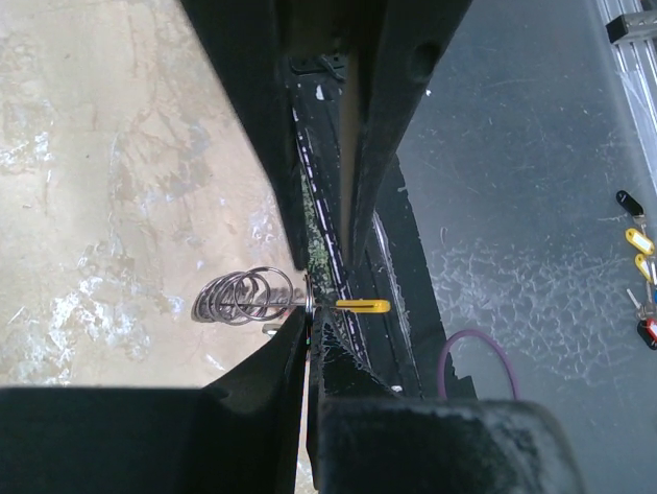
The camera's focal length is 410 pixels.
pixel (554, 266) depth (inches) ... 20.8
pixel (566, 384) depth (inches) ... 20.3
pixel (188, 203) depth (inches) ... 16.9
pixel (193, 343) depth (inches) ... 16.3
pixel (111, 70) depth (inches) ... 16.8
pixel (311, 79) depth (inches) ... 18.8
